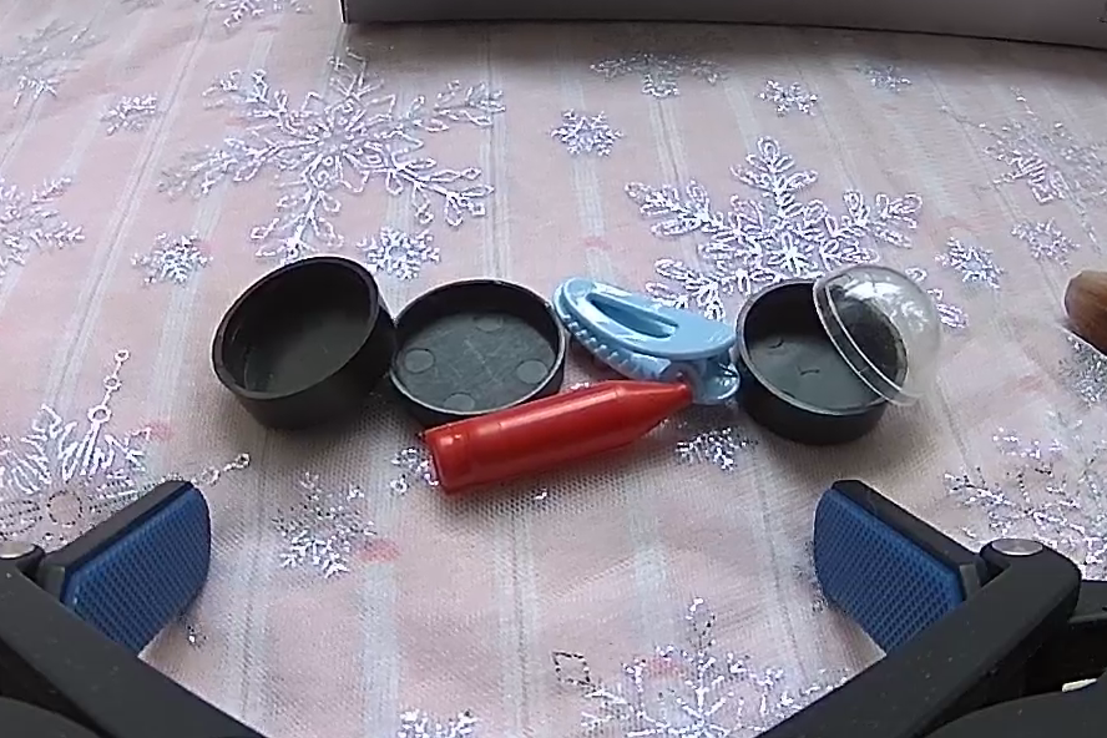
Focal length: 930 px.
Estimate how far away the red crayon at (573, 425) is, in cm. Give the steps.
Actual size: about 4.7 cm
Opposite edges: (433, 466), (692, 392)
Apparent size = sqrt((692 - 433)^2 + (466 - 392)^2) = 269 px
Depth = focal length * actual size / apparent size = 930 * 4.7 / 269 = 16.2 cm
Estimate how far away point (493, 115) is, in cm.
24.0
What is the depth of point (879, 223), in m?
0.210
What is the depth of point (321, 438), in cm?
16.5
